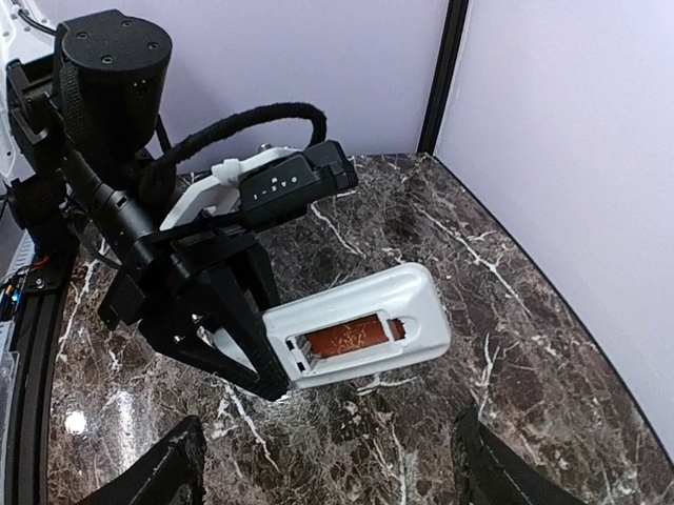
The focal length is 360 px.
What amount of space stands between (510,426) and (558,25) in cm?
57.8

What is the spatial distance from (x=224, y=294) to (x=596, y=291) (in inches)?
21.12

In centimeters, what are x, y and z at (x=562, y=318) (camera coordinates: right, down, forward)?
(34.9, 9.6, 45.1)

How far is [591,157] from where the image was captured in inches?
16.56

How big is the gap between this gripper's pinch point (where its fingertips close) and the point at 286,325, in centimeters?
8.9

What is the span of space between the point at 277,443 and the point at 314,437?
0.119 ft

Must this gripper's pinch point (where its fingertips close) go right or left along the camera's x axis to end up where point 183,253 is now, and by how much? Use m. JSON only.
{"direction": "left", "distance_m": 0.068}

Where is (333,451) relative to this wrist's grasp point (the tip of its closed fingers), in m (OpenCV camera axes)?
(0.005, 0.138, 0.215)

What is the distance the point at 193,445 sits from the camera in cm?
8.4

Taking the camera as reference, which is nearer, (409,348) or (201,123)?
(409,348)

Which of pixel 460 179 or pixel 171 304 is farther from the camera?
pixel 460 179

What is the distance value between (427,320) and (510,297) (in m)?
0.387

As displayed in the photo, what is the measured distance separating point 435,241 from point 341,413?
1.041 ft

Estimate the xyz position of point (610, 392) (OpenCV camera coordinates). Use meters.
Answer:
(0.383, 0.189, 0.359)

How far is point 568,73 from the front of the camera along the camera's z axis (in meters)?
0.421

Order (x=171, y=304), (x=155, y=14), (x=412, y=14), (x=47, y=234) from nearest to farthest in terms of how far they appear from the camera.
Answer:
1. (x=171, y=304)
2. (x=47, y=234)
3. (x=155, y=14)
4. (x=412, y=14)

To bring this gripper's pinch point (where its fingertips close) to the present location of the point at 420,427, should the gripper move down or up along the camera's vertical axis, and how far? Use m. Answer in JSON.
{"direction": "down", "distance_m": 0.127}

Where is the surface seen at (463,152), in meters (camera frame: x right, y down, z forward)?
(0.291, -0.216, 0.710)

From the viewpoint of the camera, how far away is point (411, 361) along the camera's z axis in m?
0.168

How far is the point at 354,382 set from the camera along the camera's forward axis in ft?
1.208

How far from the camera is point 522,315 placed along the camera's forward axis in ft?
1.481

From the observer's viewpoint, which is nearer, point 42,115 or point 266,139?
point 42,115

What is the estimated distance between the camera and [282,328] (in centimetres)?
17.9

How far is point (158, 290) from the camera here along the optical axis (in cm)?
16.2

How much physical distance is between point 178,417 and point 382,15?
2.394ft

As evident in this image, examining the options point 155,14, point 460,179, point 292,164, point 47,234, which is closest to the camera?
point 292,164

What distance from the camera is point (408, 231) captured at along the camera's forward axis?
562 millimetres
